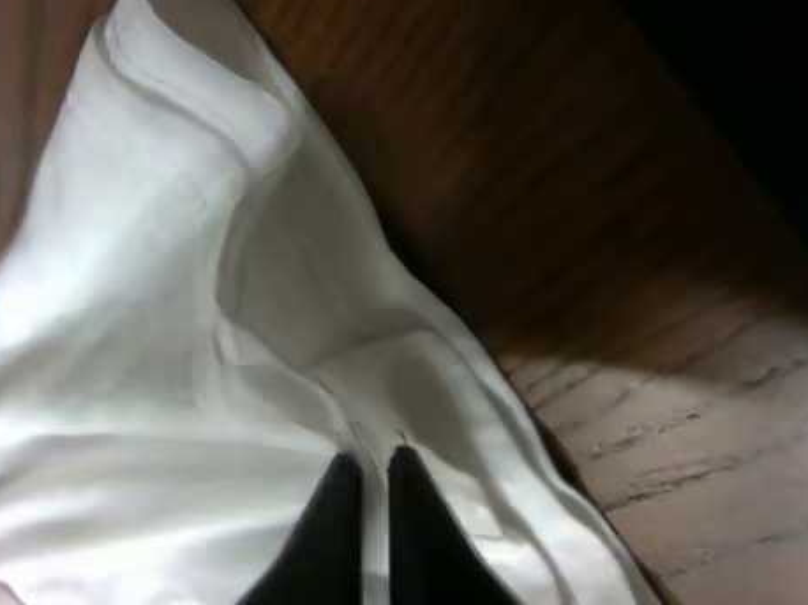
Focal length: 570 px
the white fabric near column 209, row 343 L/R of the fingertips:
left
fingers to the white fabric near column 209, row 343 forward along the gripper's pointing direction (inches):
2.0
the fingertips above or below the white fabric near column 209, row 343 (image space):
below
